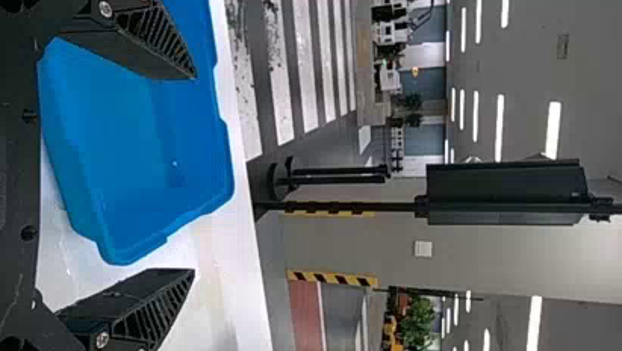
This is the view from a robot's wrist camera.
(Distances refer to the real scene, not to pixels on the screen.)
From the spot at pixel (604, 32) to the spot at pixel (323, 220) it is 2.94 m.
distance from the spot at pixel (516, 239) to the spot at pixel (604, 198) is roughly 0.91 m
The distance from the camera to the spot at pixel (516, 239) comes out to 2.27 m.
